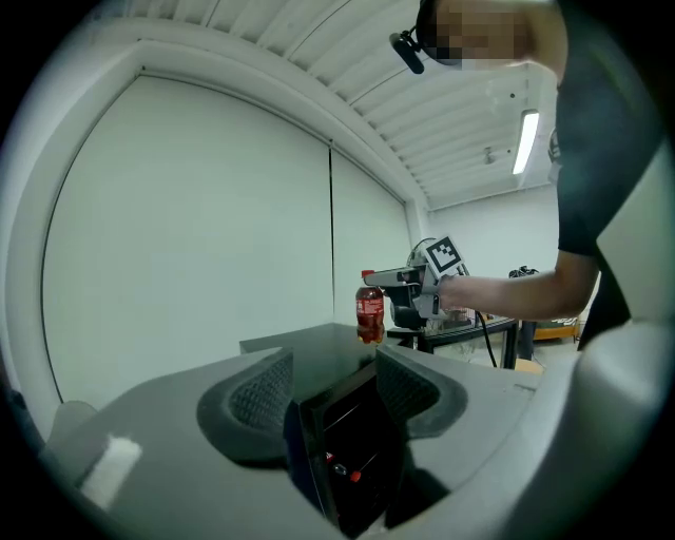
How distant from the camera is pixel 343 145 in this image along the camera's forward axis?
1.363 meters

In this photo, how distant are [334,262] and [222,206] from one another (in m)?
0.831

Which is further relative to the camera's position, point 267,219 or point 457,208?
point 457,208

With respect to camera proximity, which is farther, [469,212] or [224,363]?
[469,212]

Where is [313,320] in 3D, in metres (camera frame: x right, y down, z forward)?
(-0.160, 0.341, 1.030)

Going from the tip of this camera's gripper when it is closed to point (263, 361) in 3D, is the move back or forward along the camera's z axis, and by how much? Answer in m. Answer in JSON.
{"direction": "back", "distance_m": 0.034}

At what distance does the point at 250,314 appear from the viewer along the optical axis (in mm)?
747

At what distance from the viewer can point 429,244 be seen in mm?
264

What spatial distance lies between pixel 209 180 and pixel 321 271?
87.1 cm

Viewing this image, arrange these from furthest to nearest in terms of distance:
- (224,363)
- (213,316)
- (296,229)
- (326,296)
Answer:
(326,296) > (296,229) > (213,316) > (224,363)

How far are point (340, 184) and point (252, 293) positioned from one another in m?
1.186

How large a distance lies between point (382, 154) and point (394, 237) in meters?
1.081

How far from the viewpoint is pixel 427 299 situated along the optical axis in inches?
10.88

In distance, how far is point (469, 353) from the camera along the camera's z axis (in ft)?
1.202

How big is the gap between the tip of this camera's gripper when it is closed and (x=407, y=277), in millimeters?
216

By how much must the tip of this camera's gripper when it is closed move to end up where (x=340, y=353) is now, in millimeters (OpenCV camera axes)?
(-3, 131, 212)

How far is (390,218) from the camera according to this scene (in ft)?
6.719

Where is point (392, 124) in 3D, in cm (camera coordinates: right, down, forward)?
(61.4, -161.1, 136.2)

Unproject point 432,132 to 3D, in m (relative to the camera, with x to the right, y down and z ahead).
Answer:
(1.143, -1.648, 1.389)

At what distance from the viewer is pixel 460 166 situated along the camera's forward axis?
1886 mm

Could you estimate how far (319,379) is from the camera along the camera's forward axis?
0.220 m

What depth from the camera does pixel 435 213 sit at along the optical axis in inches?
122.69

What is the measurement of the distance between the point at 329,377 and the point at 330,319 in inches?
36.74

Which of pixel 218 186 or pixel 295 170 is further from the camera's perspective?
pixel 295 170

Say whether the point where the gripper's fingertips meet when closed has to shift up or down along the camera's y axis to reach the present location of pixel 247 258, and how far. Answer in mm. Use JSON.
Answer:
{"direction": "up", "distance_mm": 107}

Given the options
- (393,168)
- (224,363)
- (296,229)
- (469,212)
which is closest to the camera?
(224,363)

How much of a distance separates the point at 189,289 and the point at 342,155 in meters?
1.694
